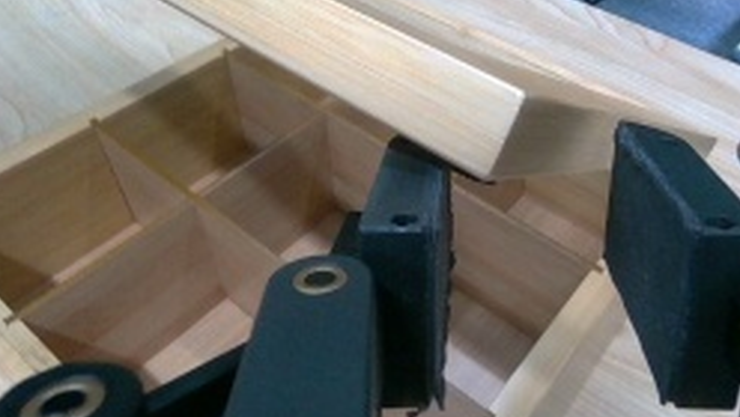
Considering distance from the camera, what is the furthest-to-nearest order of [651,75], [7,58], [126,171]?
[7,58] > [651,75] > [126,171]

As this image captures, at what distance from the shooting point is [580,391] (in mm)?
275

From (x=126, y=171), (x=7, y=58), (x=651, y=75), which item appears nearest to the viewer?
(x=126, y=171)

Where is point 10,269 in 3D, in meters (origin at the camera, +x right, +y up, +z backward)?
(-0.150, -0.025, -0.304)

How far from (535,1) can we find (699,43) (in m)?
1.19

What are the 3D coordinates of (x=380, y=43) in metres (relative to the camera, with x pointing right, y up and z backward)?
(0.002, 0.022, -0.086)

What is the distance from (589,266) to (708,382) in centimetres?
16.1

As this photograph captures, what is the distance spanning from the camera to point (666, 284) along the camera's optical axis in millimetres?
76

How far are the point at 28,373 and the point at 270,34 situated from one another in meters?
0.17

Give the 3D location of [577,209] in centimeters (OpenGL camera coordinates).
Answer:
(10.5, -0.1, -31.7)

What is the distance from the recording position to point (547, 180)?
31.9 cm

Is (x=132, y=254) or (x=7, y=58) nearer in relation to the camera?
(x=132, y=254)

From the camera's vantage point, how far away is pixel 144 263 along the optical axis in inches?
10.31

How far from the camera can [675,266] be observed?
73 millimetres

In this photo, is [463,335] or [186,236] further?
[463,335]

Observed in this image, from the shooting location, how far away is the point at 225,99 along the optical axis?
34.3 cm

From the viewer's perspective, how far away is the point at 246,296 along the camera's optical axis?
0.953 feet

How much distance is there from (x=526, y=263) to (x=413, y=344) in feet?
0.62

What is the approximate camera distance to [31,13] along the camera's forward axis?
19.41 inches

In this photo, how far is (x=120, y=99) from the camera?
30.5cm

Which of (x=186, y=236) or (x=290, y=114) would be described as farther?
(x=290, y=114)

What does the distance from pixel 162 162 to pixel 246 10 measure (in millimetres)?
249
